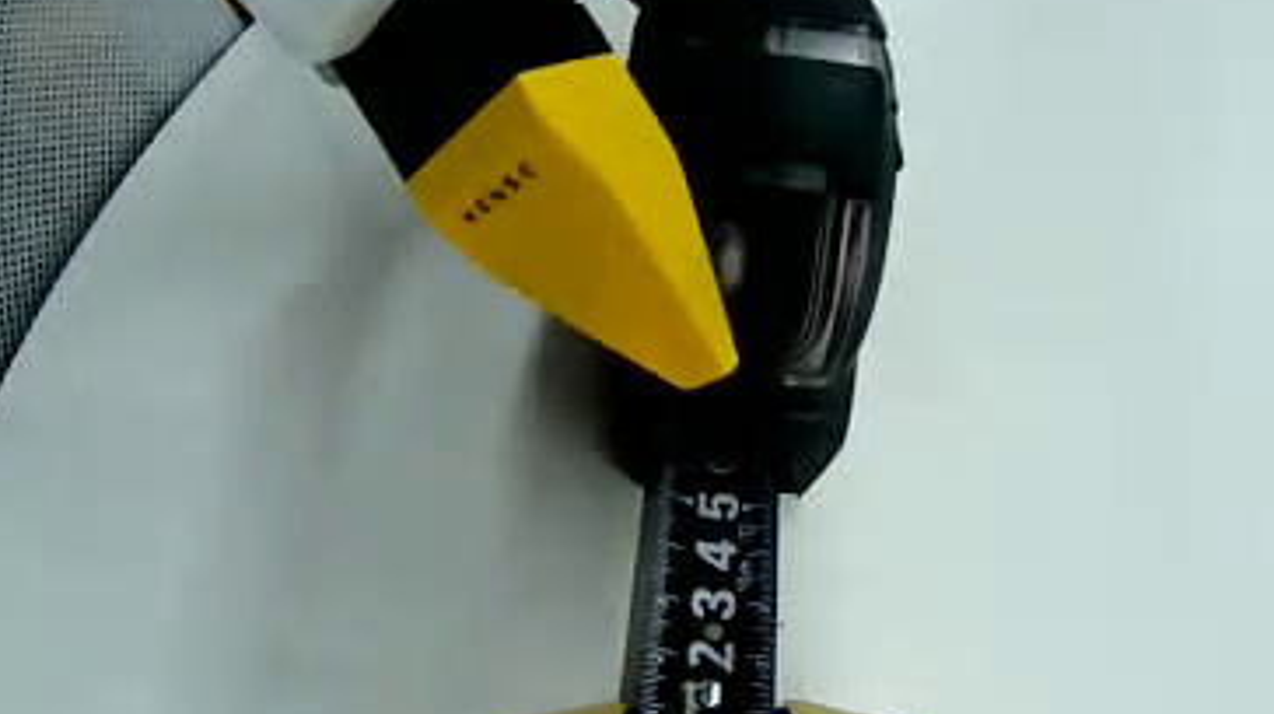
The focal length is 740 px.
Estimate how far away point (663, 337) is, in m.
0.099
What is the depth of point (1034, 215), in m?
0.201
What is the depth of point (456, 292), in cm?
18.0
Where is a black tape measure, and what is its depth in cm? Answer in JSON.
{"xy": [708, 617], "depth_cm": 11.8}
